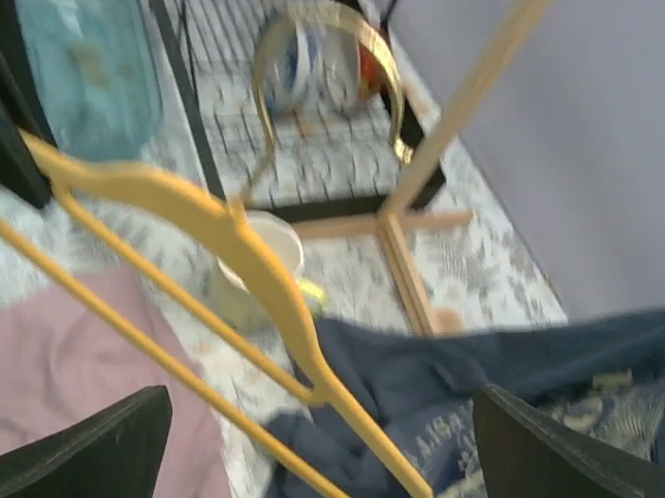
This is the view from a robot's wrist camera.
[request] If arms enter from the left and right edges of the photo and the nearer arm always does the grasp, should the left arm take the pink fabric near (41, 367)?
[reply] yes
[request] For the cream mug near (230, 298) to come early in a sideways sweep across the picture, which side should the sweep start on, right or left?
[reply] left
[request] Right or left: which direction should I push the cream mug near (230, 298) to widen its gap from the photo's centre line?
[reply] left
